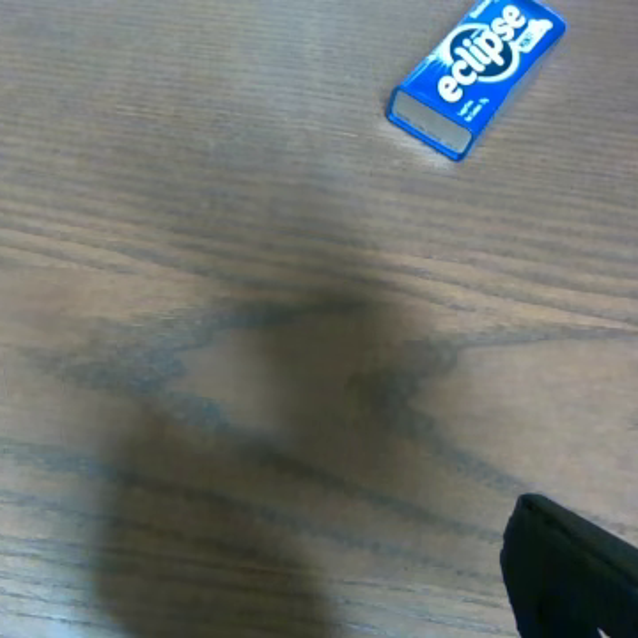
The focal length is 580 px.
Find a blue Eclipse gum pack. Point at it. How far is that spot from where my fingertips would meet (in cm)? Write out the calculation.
Where the fingertips would meet: pixel (230, 524), depth ≈ 9.5 cm
Blue Eclipse gum pack: pixel (445, 103), depth ≈ 22.6 cm
Forward = object depth - fingertip depth = 22.6 - 9.5 = 13.1 cm
Right of the fingertips ≈ 8.4 cm
Down from the fingertips ≈ -12.0 cm
Distance = √(forward² + right² + down²) = √(13.1² + 8.4² + (-12.0)²) = 19.7 cm
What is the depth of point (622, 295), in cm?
21.9
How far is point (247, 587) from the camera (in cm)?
18.2
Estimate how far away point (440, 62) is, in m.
0.232
